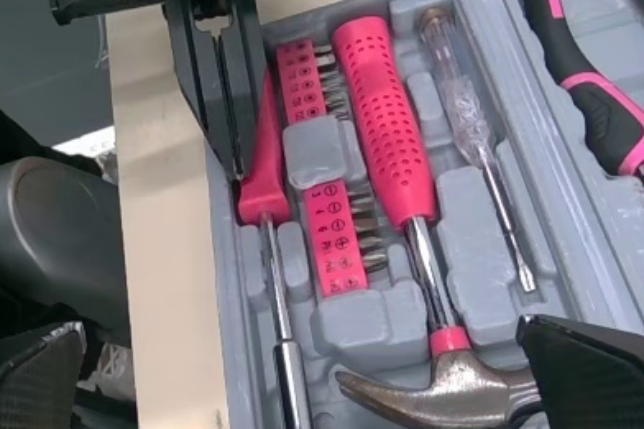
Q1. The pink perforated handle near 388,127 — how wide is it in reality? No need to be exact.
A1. 2 centimetres

